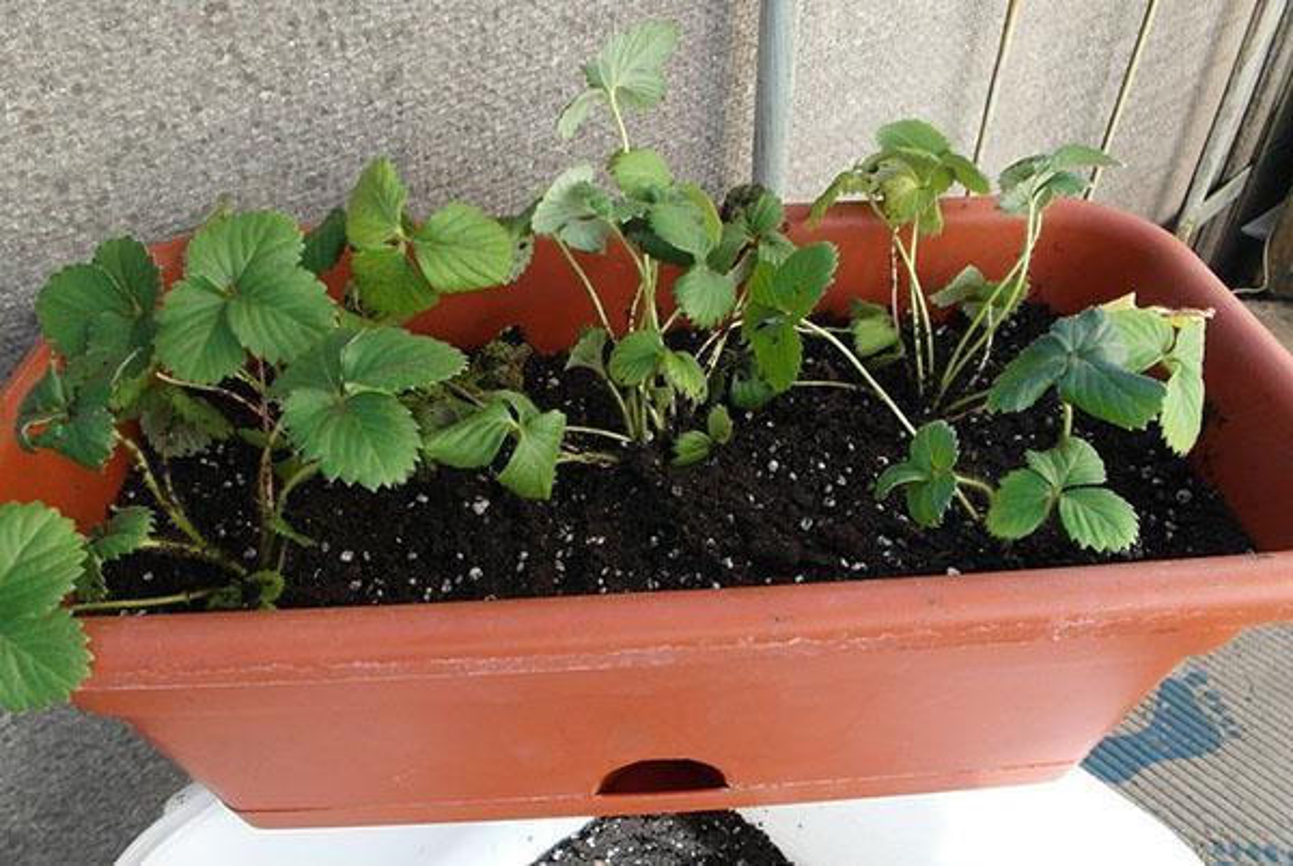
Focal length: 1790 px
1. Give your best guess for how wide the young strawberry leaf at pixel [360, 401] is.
roughly 62 mm
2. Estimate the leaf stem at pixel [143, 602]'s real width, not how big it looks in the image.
roughly 3 mm
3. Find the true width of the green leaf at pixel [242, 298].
roughly 67 mm
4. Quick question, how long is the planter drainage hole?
roughly 52 mm
